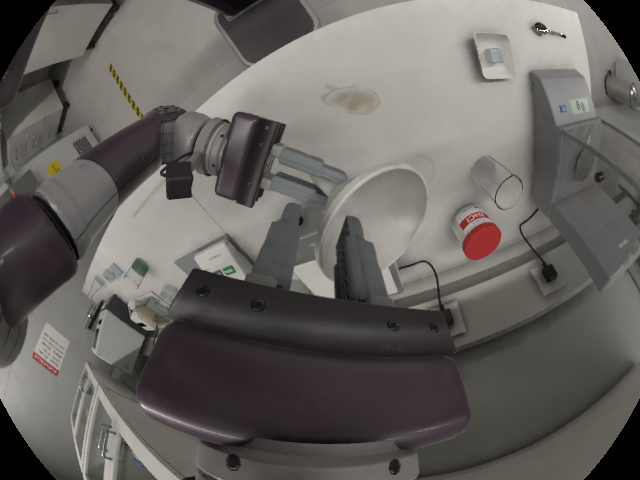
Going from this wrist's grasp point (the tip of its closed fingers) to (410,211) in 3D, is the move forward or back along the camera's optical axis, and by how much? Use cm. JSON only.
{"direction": "forward", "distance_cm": 4.2}

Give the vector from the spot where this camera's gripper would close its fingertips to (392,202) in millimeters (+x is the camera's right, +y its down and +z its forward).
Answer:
(71, -27, 46)

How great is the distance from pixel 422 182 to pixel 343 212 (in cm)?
8.8

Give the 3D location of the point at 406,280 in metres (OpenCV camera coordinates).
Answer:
(0.252, 0.118, 0.586)

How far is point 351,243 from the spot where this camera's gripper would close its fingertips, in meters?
0.041

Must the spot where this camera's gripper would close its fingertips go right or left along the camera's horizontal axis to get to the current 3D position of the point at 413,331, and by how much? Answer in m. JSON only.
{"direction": "right", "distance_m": 0.032}

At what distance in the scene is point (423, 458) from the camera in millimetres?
252

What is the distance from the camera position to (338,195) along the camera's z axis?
13.2cm

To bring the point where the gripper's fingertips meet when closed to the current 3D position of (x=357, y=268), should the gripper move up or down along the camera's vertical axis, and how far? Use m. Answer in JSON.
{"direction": "down", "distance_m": 0.023}

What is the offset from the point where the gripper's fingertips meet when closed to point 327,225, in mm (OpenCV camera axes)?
(5, 1, -18)

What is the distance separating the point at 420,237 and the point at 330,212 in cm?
12.5

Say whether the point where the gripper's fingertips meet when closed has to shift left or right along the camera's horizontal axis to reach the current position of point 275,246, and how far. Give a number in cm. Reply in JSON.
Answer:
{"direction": "left", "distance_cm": 2.1}

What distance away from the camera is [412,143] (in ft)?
1.082

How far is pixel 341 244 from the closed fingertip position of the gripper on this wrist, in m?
0.023

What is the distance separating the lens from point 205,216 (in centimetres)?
46.2

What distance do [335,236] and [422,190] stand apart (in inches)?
3.58

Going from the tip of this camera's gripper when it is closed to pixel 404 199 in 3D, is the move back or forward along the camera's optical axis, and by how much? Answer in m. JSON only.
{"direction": "forward", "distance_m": 0.037}

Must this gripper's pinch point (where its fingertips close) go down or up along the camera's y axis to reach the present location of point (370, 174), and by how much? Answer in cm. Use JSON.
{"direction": "up", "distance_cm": 3.1}

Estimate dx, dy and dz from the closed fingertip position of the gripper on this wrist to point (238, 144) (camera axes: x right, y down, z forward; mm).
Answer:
(-81, -85, 36)

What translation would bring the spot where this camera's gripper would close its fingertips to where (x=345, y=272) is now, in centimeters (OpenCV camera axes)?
(1.4, 2.7, -3.9)
